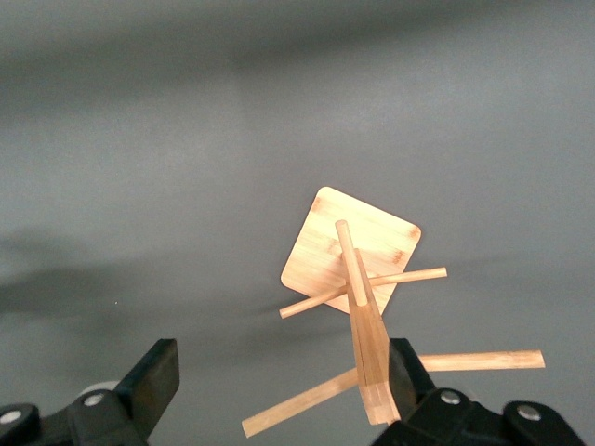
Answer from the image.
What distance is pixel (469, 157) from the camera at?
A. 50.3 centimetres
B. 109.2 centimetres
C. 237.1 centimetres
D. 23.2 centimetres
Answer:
A. 50.3 centimetres
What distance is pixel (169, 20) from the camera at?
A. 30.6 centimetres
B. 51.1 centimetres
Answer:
B. 51.1 centimetres
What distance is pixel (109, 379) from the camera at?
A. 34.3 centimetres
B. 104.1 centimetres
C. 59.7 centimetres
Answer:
C. 59.7 centimetres
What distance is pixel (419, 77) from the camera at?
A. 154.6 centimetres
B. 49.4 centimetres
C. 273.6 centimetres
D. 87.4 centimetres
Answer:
B. 49.4 centimetres
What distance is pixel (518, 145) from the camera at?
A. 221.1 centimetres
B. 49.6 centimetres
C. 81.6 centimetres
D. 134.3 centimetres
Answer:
B. 49.6 centimetres
